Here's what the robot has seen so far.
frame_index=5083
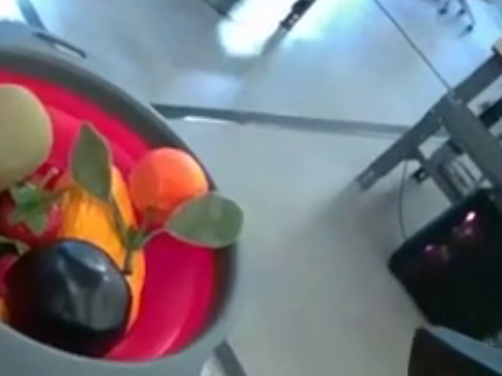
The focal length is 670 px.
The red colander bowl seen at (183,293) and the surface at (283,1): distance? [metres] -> Roughly 3.78 m
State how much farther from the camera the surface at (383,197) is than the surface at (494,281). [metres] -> Roughly 0.70 m
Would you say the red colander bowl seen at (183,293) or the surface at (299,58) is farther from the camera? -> The surface at (299,58)
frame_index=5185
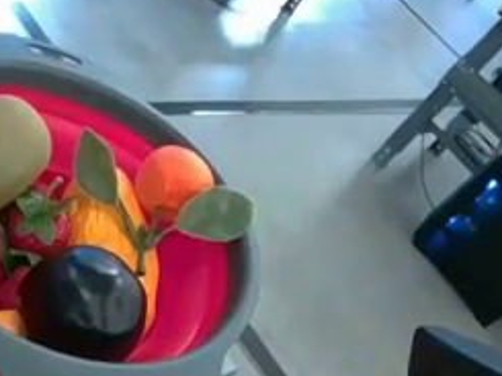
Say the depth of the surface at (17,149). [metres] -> Roughly 0.30 m
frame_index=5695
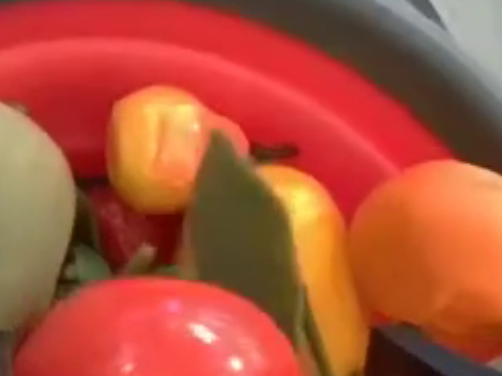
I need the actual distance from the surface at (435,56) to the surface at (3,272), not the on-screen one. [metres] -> Roughly 0.11 m
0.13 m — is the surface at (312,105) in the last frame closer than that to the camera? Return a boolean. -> False
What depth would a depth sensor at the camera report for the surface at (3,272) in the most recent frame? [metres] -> Roughly 0.11 m
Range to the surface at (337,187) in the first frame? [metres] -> Roughly 3.05 m
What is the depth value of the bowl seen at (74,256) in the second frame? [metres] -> Roughly 0.29 m
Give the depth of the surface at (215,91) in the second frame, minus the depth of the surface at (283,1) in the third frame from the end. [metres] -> -1.11 m
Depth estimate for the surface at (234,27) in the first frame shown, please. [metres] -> Roughly 3.51 m
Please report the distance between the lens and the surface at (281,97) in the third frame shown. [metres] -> Roughly 0.17 m
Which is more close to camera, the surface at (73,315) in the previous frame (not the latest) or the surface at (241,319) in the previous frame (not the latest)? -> The surface at (73,315) in the previous frame (not the latest)
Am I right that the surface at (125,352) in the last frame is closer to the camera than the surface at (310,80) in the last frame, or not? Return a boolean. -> True
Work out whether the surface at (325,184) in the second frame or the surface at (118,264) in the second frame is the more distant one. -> The surface at (325,184) in the second frame
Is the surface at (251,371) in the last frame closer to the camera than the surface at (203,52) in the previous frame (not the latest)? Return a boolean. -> True
